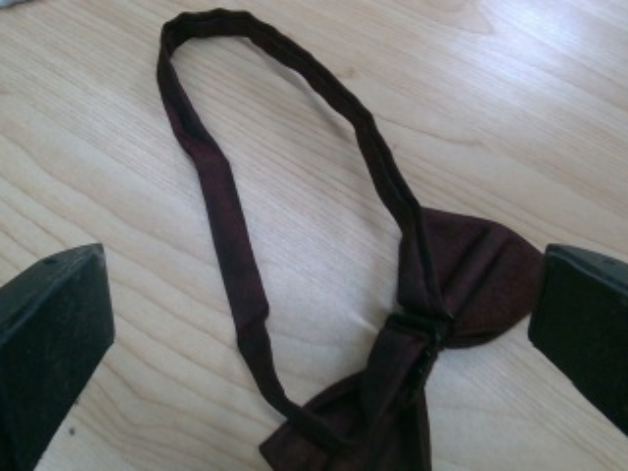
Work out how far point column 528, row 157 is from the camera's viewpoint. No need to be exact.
19 cm.
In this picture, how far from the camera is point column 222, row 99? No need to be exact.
18 cm.
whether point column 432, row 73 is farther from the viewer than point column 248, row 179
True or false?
True.
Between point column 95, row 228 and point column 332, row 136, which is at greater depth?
Point column 332, row 136.
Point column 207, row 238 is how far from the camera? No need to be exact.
16 cm.
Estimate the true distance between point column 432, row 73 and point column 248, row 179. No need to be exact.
10 cm.
